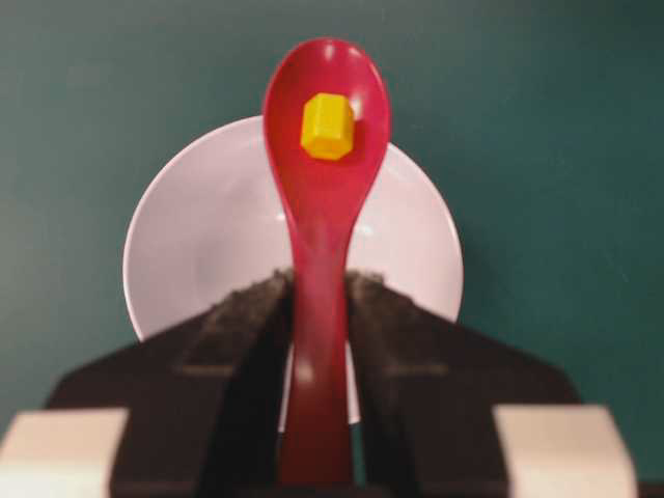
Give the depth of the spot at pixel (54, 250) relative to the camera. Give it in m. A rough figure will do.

It's roughly 0.36 meters from the lens.

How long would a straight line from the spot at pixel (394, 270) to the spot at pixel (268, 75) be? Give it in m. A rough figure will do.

Best guess: 0.15 meters.

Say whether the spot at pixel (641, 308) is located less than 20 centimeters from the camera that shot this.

Nope.

